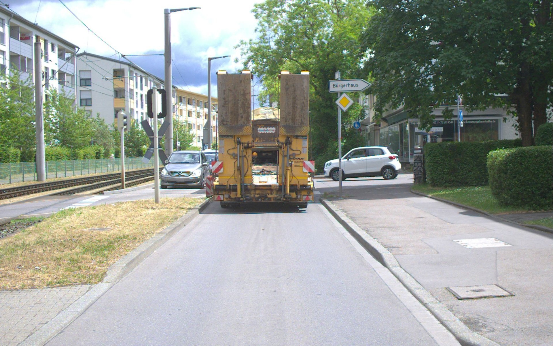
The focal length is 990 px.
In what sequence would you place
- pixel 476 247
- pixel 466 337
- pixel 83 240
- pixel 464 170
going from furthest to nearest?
pixel 464 170 > pixel 83 240 > pixel 476 247 > pixel 466 337

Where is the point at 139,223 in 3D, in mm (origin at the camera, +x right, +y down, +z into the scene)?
(-2640, 1052, 19216)

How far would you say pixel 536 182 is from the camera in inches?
785

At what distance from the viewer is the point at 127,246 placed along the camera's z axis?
15.1 meters

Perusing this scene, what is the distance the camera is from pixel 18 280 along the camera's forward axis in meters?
11.1

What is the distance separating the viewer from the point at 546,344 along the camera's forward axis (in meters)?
7.34

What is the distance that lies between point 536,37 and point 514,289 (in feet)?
81.3

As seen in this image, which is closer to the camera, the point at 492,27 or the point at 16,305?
the point at 16,305

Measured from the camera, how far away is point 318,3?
54.8 m

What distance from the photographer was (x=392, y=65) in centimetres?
3377

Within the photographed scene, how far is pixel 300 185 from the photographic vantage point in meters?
24.4

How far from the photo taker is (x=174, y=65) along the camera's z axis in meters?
56.6

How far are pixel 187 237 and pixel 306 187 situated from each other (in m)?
7.20

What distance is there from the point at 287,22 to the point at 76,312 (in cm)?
5212

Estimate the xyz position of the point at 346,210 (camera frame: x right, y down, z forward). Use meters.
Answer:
(1.68, 0.96, 23.16)

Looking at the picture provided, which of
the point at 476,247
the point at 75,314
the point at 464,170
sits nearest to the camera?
the point at 75,314

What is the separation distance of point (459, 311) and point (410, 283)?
2147 mm

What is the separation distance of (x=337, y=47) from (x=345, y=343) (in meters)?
47.7

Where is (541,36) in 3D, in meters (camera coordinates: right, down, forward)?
(8.19, -4.06, 30.35)

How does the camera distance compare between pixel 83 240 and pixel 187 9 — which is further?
pixel 187 9

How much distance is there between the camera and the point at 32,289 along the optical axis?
35.2 feet

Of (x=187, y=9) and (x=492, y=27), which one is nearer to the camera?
(x=492, y=27)

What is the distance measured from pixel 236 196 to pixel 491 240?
10.6m
